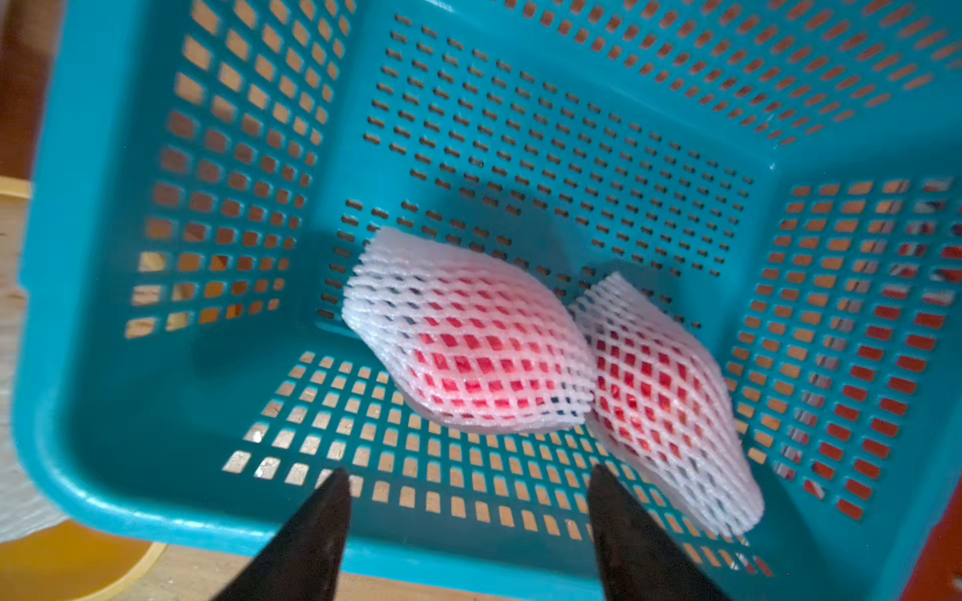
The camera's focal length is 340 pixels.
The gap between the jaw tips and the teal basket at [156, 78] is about 0.142m.
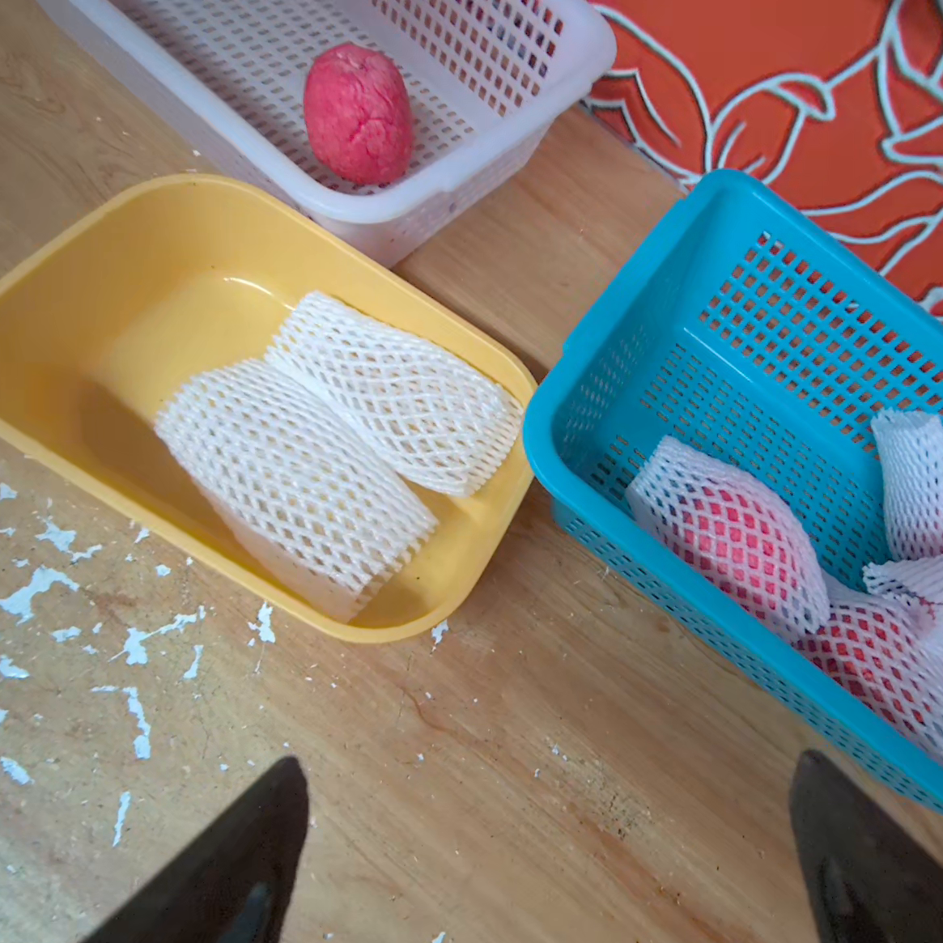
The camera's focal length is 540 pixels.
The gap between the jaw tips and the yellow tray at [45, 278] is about 0.314m.
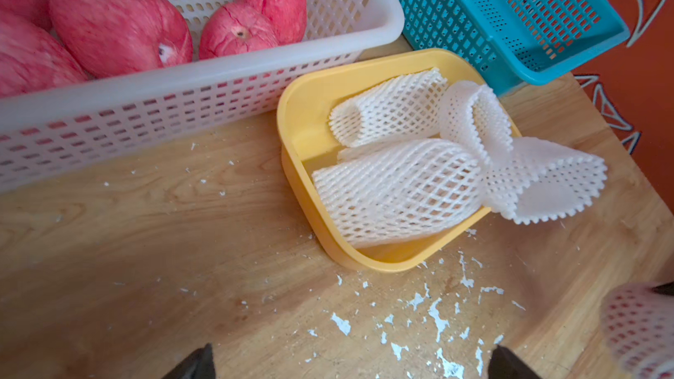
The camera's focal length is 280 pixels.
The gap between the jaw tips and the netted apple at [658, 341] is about 0.237m.
